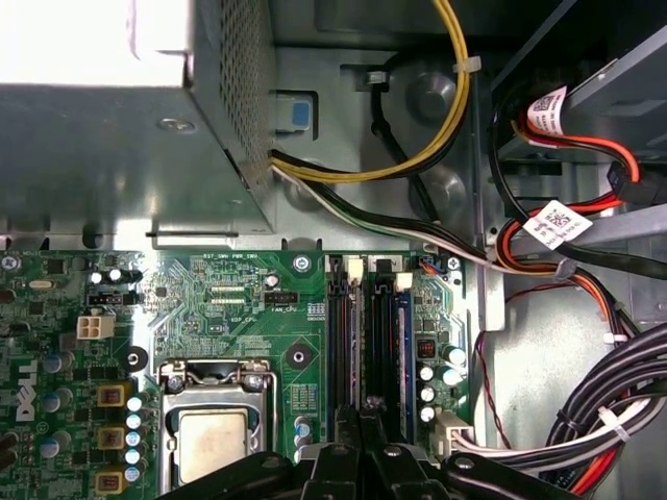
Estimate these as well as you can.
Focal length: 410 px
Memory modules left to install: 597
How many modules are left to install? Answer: There are 597 memory modules left to install.
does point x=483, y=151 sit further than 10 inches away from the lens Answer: no
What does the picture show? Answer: A black gripper reaches over the inside of an opened desktop computer, with a green circuit board, a metal box and bundled cables in view.
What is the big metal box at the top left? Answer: A power supply
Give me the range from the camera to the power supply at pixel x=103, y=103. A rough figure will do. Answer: roughly 2 inches
